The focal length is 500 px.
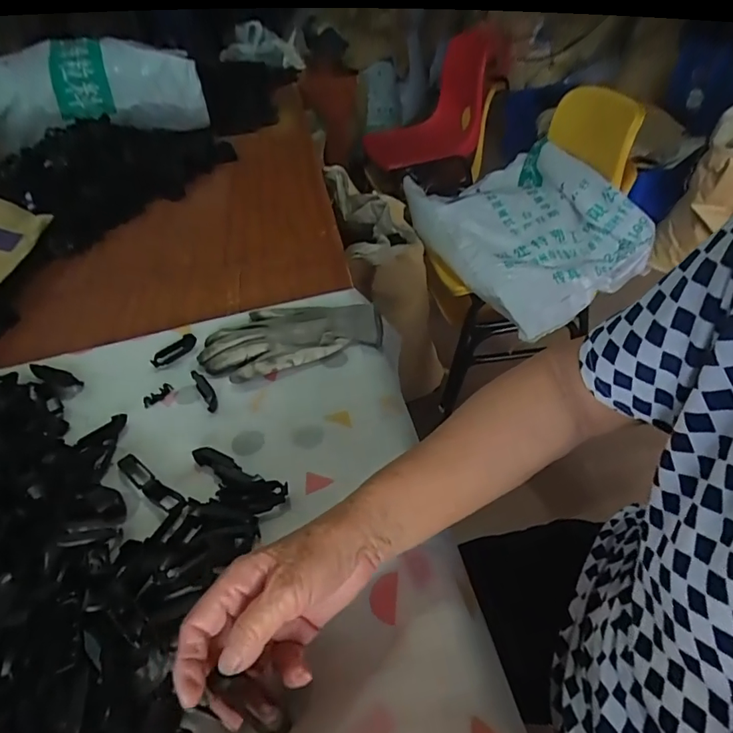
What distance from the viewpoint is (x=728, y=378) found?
268 mm

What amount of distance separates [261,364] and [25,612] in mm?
287

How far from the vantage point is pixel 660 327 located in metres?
0.301

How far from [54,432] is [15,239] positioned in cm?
41.1

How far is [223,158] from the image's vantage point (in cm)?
118.3

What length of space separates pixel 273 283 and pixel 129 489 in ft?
1.350

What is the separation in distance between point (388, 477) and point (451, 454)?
5.1cm

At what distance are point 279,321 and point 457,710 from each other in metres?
0.432

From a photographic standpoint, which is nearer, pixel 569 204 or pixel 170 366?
pixel 170 366

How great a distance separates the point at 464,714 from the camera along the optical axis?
1.035ft

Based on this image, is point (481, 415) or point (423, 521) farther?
point (481, 415)

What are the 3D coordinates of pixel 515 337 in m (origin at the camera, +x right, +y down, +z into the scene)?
(0.317, -0.062, 1.067)

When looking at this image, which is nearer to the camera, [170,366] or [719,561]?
[719,561]

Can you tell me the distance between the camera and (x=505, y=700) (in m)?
0.328

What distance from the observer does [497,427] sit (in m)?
0.379

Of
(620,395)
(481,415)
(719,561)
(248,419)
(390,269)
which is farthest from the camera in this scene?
(390,269)

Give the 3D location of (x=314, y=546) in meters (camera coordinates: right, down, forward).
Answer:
(-0.032, 0.111, 0.309)

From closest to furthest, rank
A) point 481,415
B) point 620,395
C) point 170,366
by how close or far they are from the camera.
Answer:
point 620,395
point 481,415
point 170,366

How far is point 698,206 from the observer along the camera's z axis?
1450 mm

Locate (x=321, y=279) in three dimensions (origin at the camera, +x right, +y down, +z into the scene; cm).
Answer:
(-7.4, -14.4, 82.6)

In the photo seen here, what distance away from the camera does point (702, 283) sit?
276 millimetres

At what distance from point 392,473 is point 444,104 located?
147.3 cm

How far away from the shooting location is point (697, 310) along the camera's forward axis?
0.915ft
